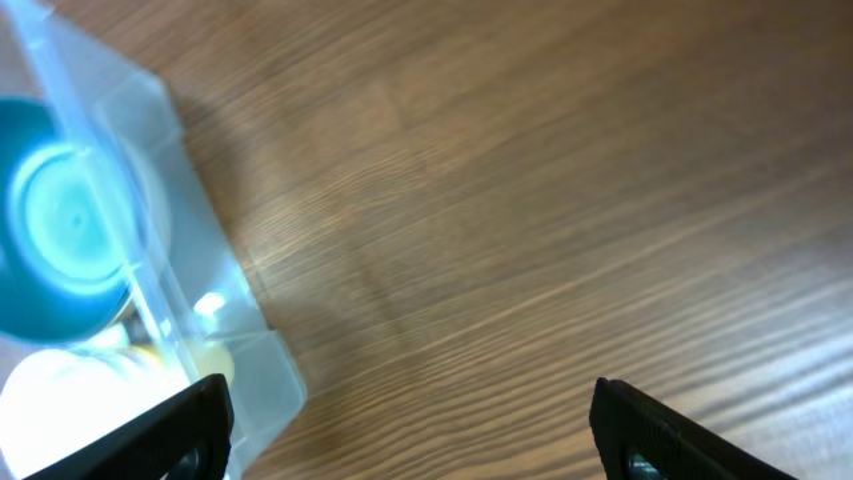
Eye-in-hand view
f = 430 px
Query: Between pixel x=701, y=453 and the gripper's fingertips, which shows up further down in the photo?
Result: Pixel x=701, y=453
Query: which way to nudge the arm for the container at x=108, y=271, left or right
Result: Left
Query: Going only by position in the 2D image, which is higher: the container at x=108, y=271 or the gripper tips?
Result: The container at x=108, y=271
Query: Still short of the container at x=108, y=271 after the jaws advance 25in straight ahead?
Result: No
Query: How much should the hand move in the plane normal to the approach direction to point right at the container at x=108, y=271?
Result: Left by 11.3in and down by 4.6in
